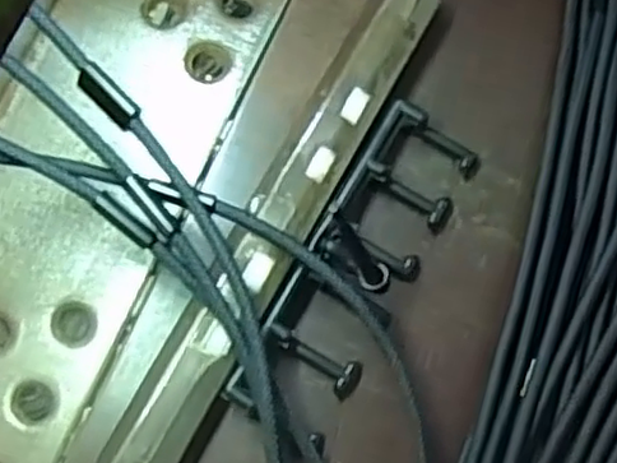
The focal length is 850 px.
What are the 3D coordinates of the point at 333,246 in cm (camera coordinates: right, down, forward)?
(0.7, 0.5, 25.5)

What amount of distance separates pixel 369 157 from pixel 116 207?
0.263 ft

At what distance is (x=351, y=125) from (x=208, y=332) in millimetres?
77

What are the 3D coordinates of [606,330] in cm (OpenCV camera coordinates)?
(8.8, 3.0, 25.8)

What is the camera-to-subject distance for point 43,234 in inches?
10.35

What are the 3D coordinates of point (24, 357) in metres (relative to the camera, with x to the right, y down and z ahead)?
(-0.086, 0.038, 0.255)

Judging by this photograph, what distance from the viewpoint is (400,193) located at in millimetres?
275

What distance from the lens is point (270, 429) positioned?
0.24m

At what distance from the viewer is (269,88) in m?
0.28

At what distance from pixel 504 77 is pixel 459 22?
0.079 feet

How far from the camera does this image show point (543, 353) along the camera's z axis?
261 mm

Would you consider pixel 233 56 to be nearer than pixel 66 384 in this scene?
No

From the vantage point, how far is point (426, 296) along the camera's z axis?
0.27 m

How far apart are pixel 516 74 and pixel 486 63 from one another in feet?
0.04

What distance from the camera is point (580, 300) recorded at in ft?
0.86

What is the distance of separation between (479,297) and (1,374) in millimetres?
150

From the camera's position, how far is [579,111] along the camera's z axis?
0.29 metres

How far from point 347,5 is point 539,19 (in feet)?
0.22

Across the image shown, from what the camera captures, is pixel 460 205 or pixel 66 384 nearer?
pixel 66 384

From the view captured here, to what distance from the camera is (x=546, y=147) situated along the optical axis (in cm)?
28.7

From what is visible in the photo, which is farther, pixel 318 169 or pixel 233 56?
pixel 233 56
